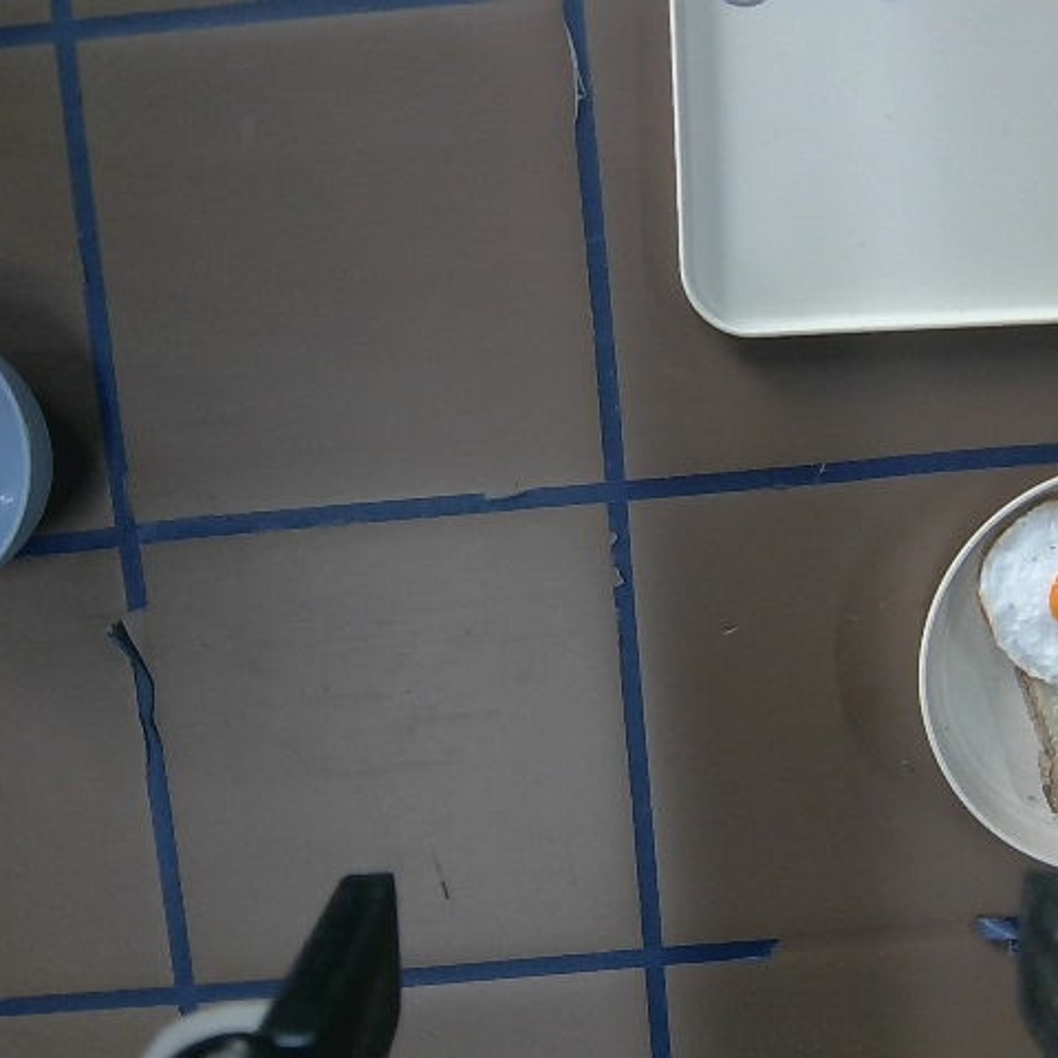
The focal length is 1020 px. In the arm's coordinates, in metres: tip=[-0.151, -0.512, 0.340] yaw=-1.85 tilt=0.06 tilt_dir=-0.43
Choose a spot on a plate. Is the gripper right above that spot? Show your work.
Plate: pixel (979, 726)
Spot straight below the gripper: (646, 613)
Gap right in the image ≈ 0.160 m
Gap up in the image ≈ -0.057 m
Image right, in the arm's axes = (cos(yaw), sin(yaw)) = (cos(-1.85), sin(-1.85)) = (-0.276, -0.961)
Image up, in the arm's axes = (-sin(yaw), cos(yaw)) = (0.961, -0.276)
Move = gap right × image right + gap up × image up = 0.160 × (-0.276, -0.961) + (-0.057) × (0.961, -0.276) = (-0.099, -0.138) m
Target = tip + move = (-0.151, -0.512) + (-0.099, -0.138) = (-0.250, -0.650) m
Distance to move = √((-0.099)² + (-0.138)²) = 0.170 m
Lined up (within 0.02 m)? 0.170 ≥ 0.02, so no
